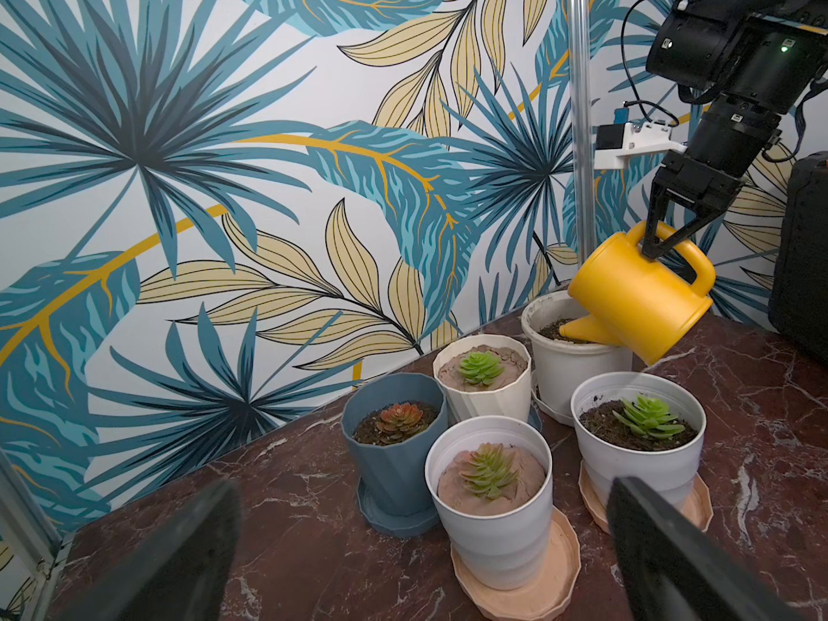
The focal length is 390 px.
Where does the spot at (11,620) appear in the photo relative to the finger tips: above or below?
below
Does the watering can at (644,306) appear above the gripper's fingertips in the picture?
yes
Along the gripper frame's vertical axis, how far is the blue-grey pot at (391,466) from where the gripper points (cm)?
29.3 cm down
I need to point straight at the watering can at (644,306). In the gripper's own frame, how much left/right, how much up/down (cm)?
23.8 cm right, 12.8 cm down
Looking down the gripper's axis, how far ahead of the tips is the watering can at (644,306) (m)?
0.294 m
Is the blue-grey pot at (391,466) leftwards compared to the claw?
yes
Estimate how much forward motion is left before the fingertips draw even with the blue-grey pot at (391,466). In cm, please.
23.8 cm
